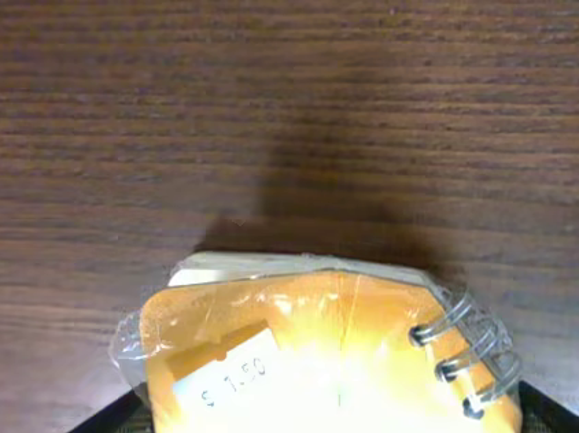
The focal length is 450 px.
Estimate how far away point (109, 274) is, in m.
0.12
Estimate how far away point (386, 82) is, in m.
0.09
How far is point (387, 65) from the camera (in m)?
0.09
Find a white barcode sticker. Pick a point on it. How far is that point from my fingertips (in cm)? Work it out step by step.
Where the fingertips would meet: pixel (335, 405), depth: about 9.5 cm
White barcode sticker: pixel (229, 381), depth: about 8.2 cm
Ahead = object depth - fingertip depth = 8.2 - 9.5 = -1.3 cm
Right of the fingertips: about -1.9 cm
Down from the fingertips: about -0.9 cm
Total distance = sqrt(ahead^2 + right^2 + down^2) = sqrt((-1.3)^2 + (-1.9)^2 + (-0.9)^2) = 2.5 cm
